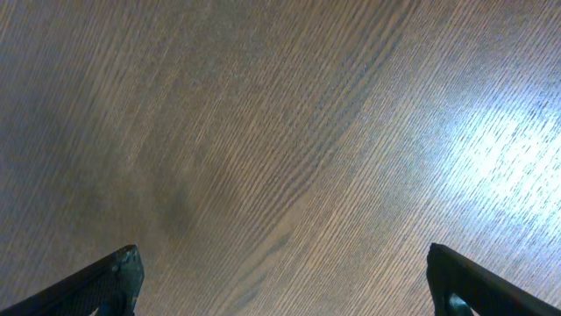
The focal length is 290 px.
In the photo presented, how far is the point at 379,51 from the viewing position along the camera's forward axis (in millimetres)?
196

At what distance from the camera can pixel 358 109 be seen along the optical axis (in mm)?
201

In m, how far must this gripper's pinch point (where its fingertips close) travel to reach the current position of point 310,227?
0.121

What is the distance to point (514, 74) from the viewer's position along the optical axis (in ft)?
0.619

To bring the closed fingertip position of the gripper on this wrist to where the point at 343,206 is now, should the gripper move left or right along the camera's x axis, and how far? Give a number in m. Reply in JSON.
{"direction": "right", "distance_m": 0.048}

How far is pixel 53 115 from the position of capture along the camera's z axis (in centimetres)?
22.5

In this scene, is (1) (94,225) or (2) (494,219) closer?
(2) (494,219)

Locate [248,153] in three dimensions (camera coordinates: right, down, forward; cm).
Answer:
(-2.2, -0.3, 21.2)

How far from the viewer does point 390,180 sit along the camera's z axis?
20.3 centimetres

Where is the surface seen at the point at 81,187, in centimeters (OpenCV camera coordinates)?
(-15.8, 2.5, 22.8)

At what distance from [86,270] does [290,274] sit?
0.165m

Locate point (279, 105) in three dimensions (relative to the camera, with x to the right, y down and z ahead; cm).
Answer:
(0.1, -3.7, 20.6)

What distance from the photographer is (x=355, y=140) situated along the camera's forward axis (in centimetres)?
20.3

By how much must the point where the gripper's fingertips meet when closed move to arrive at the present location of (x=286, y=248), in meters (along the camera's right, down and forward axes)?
(0.006, 0.035, 0.120)

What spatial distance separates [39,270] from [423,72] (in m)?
0.341

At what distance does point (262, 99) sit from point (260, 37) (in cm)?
4.4

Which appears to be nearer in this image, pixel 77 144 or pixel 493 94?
pixel 493 94

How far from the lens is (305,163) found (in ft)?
0.682

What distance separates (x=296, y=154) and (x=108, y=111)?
15.0 centimetres

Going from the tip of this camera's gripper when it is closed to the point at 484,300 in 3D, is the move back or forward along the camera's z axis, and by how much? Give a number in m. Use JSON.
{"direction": "back", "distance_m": 0.028}

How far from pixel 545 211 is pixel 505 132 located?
0.203 feet

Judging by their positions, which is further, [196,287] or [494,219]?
[196,287]

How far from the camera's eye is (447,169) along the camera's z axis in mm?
199

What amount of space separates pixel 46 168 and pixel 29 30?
0.109 meters

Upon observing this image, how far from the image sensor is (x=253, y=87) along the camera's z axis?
20.7 centimetres
